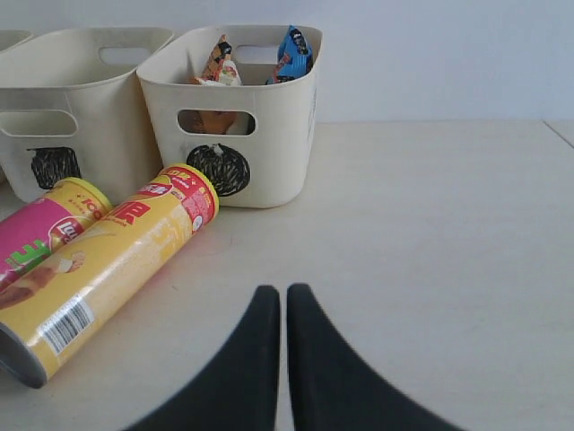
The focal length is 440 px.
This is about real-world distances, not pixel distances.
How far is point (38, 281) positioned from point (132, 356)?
8.7 centimetres

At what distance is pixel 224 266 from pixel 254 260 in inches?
1.11

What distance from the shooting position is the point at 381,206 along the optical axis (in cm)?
49.1

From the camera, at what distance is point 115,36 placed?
62.7cm

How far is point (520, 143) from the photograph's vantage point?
0.61 meters

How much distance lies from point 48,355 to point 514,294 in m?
0.35

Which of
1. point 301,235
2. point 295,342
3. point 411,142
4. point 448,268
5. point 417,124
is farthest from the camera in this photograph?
point 417,124

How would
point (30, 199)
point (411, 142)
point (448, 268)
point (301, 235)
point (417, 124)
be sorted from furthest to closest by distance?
1. point (417, 124)
2. point (411, 142)
3. point (30, 199)
4. point (301, 235)
5. point (448, 268)

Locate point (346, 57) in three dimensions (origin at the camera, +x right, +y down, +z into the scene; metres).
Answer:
(0.086, -0.199, 0.632)

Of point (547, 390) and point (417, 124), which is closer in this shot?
point (547, 390)

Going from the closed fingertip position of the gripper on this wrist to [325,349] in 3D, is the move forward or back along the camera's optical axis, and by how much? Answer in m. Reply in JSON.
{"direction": "back", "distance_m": 0.037}

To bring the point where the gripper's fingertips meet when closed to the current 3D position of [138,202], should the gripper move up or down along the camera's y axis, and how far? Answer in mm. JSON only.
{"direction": "up", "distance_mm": 28}

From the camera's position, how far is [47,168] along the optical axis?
0.47 metres

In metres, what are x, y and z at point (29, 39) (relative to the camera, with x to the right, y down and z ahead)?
(-0.334, -0.207, 0.581)

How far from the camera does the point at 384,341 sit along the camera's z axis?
1.109 feet

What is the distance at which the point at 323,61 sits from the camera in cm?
63.7

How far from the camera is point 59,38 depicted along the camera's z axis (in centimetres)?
60.7

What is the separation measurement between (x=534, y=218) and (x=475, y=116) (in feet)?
0.83

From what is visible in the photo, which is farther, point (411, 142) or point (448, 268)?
point (411, 142)

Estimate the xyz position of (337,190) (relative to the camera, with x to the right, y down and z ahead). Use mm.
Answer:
(61, -9, 522)

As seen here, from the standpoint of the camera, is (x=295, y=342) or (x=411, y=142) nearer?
(x=295, y=342)

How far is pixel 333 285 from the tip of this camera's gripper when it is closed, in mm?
277

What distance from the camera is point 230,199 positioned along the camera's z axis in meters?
0.48

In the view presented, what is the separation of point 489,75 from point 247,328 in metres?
0.65

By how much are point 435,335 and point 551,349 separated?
0.269ft

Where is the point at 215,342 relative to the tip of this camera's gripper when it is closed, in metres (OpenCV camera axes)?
(-0.053, 0.079, 0.221)

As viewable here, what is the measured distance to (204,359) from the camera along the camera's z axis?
32.9 centimetres
